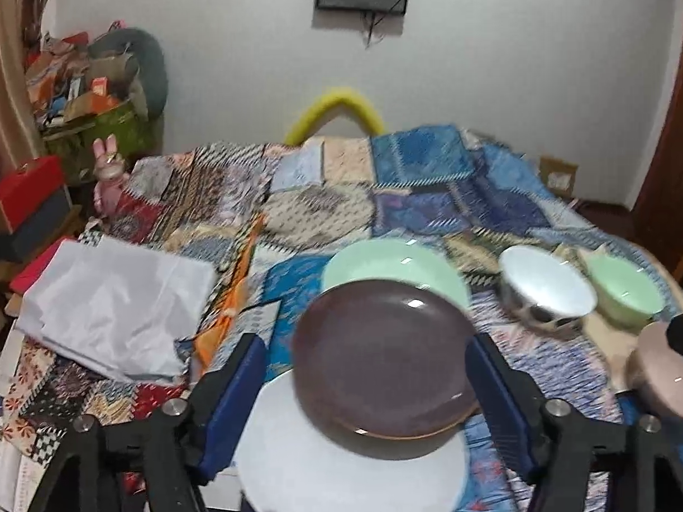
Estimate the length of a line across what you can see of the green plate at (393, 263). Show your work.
Physical size ~ 17.6 cm
Opposite edges: (329, 260), (464, 280)
Size in the image = sqrt((464 - 329)**2 + (280 - 260)**2) = 136 px
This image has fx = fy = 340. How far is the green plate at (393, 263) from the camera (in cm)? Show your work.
Depth = focal length * physical size / size in the image = 340 * 17.6 / 136 = 44.0 cm
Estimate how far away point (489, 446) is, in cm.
25.8
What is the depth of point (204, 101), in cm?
140.9
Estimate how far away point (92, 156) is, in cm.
102.7
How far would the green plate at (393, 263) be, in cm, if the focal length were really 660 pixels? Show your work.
Depth = focal length * physical size / size in the image = 660 * 17.6 / 136 = 85.4 cm
